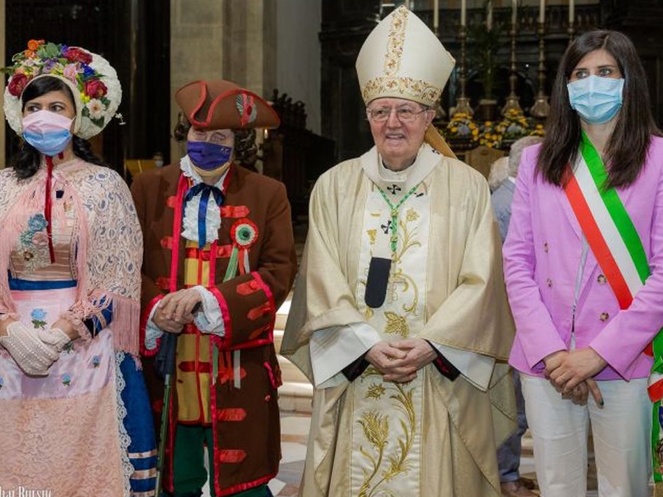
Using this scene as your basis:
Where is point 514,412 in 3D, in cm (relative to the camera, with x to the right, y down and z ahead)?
(60, 54, 310)

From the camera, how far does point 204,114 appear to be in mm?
3038

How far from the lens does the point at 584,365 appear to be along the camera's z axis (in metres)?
2.58

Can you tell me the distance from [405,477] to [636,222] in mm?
1011

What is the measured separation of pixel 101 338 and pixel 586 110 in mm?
1643

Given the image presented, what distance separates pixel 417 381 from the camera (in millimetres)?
2875

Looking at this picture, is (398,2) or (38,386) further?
(398,2)

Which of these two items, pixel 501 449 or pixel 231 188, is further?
pixel 501 449

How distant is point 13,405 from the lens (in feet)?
9.68

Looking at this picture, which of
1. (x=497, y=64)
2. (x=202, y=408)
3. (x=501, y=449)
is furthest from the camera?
(x=497, y=64)

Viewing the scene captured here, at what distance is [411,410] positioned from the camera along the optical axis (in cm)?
286

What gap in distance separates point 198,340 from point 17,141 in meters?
8.94

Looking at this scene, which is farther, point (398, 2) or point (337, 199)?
point (398, 2)

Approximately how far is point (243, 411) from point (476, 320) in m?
0.85

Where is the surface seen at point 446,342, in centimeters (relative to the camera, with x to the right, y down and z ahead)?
(33, 27, 273)

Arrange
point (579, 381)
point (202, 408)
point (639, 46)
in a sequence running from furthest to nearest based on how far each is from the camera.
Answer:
1. point (639, 46)
2. point (202, 408)
3. point (579, 381)

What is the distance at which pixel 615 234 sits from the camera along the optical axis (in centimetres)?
265

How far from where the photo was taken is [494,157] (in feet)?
26.0

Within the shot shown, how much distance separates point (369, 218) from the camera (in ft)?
9.67

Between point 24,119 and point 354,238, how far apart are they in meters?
1.11

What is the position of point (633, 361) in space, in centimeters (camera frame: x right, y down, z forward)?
(83, 31, 261)

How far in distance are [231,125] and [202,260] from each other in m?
0.46

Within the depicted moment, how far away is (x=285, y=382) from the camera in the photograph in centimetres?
611
